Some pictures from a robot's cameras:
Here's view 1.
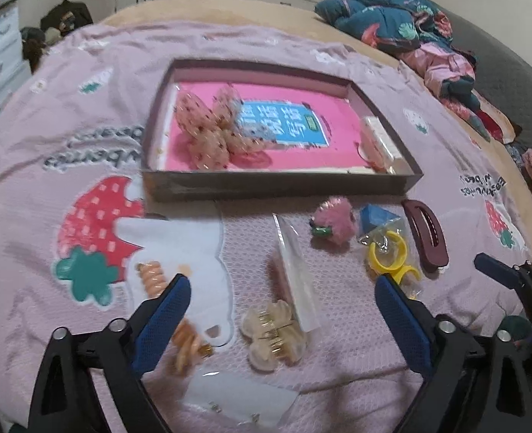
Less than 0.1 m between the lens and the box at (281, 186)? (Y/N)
N.
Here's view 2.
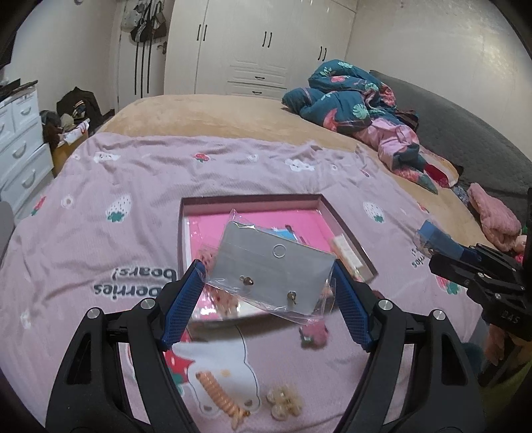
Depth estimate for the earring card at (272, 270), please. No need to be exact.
0.10 m.
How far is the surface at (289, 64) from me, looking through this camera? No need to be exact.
2.14 m.
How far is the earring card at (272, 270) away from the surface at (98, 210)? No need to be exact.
0.39 m.
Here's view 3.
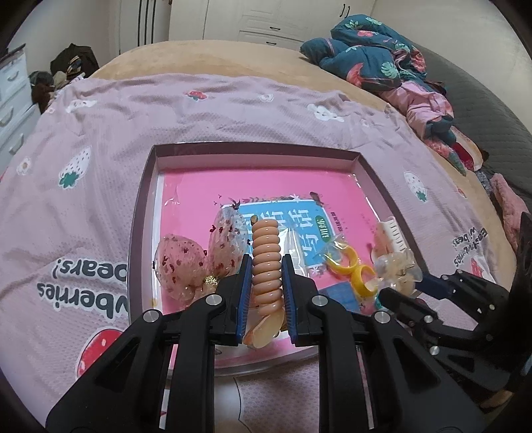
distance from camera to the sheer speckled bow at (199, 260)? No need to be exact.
0.15 m.
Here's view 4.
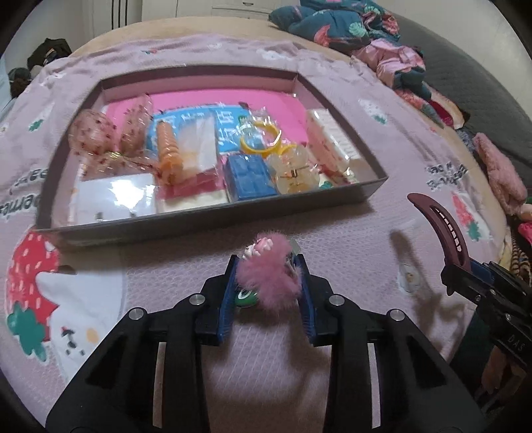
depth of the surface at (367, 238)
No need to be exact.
0.17 m.
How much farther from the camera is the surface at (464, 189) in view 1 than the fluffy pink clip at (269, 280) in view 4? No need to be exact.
0.22 m.
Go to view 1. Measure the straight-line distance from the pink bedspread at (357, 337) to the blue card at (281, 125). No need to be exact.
0.24 m.
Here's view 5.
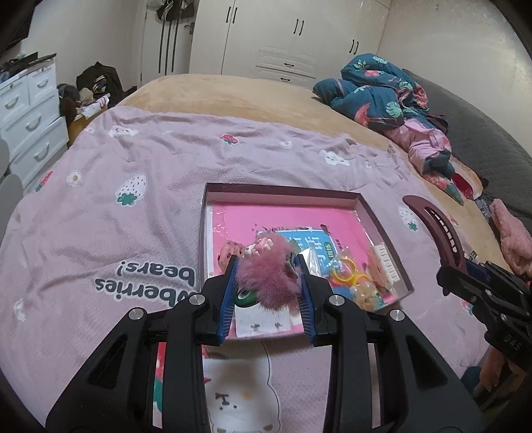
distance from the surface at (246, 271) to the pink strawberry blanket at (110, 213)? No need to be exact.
0.28 m.
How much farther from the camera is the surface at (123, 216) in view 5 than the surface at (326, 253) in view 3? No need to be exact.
0.05 m.
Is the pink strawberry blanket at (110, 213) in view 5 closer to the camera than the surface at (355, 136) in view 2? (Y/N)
Y.
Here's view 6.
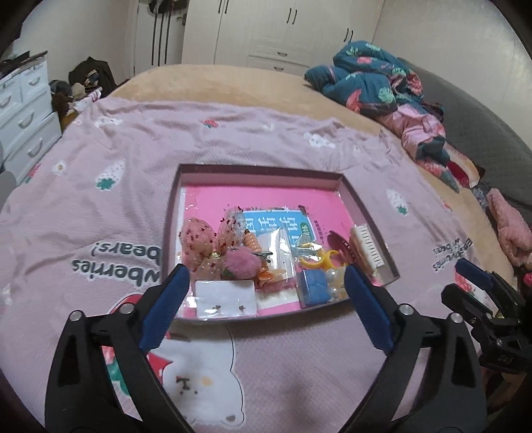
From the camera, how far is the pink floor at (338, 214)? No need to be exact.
0.35 m.
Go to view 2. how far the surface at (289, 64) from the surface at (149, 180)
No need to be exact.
2.59 m.
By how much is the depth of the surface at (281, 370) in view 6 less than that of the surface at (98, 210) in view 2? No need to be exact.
0.14 m.
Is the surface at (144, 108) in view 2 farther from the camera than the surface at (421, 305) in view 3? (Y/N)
Y.
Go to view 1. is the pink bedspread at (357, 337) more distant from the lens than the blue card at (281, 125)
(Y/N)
N.
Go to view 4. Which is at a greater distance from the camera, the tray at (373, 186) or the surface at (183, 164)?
The tray at (373, 186).
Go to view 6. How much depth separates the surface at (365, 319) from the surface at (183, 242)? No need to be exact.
0.12 m.
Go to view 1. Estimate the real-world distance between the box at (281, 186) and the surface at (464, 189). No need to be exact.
0.36 m.
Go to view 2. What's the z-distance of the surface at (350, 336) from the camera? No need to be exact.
0.24 m.
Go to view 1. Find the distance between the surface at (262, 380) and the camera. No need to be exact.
0.13 m.
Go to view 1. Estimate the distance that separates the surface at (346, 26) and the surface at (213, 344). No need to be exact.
1.36 m.
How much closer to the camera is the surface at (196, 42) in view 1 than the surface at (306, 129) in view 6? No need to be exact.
0.18 m.
